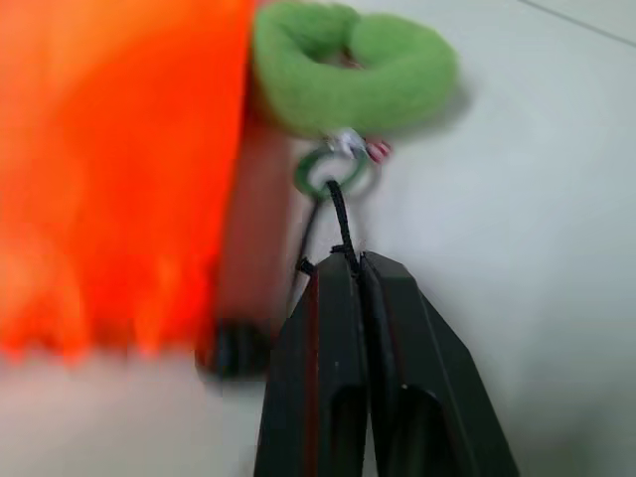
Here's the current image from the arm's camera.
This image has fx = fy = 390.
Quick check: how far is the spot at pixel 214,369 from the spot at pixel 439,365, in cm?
4.8 centimetres
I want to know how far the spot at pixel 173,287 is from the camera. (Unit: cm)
8.5 centimetres
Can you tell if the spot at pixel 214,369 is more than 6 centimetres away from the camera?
Yep
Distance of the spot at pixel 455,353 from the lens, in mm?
65 millimetres
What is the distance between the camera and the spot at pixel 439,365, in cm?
6.2 centimetres
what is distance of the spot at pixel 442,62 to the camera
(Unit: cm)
11.3 centimetres
